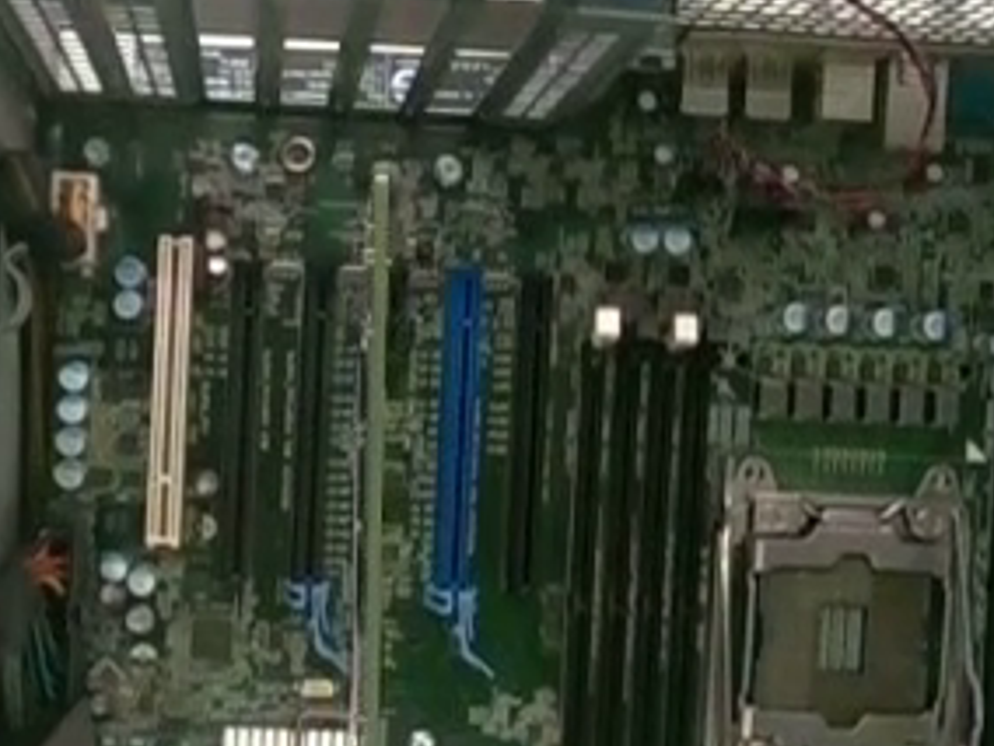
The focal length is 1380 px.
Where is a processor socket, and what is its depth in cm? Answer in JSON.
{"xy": [838, 614], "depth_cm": 39.8}
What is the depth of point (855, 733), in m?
0.397
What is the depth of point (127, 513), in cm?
38.8
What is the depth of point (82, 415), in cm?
38.4
